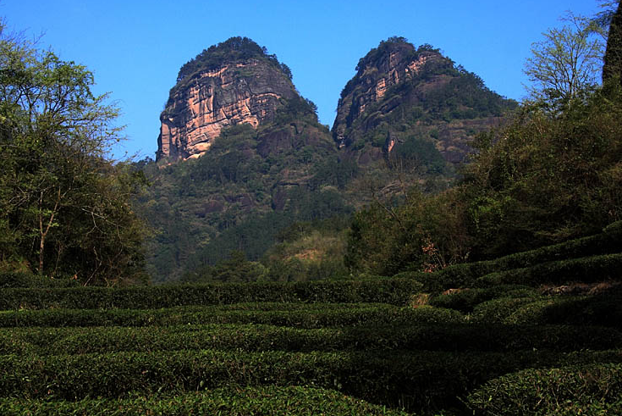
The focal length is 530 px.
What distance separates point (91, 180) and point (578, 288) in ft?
66.4

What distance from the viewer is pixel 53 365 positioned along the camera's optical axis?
6.62 m

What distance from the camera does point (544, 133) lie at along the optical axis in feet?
71.9

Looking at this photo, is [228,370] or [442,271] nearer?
[228,370]

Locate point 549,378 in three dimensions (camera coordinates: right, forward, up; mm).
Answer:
(2316, 5111, -1651)

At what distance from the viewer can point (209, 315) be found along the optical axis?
10.9 meters

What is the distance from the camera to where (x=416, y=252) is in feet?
86.6

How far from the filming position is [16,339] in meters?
8.39

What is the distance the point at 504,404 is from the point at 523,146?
20.7 metres

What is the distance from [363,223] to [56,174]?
857 inches

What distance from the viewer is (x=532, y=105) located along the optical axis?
2837 centimetres

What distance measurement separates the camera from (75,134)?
23463 millimetres

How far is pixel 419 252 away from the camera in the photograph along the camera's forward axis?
26380 mm

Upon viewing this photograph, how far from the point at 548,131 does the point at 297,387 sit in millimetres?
18987

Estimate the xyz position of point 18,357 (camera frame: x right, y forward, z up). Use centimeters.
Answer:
(-382, 697, -194)

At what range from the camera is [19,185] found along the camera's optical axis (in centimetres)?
2173

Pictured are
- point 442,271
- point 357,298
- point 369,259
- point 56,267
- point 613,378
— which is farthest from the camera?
point 369,259

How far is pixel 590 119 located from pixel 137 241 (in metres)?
21.2

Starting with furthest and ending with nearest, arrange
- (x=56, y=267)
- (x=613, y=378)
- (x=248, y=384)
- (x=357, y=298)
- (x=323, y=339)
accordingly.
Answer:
(x=56, y=267)
(x=357, y=298)
(x=323, y=339)
(x=248, y=384)
(x=613, y=378)

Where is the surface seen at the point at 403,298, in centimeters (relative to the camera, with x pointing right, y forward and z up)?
(264, 1514, -259)

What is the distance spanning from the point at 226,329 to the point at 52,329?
3.17m

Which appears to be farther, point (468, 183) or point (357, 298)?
point (468, 183)
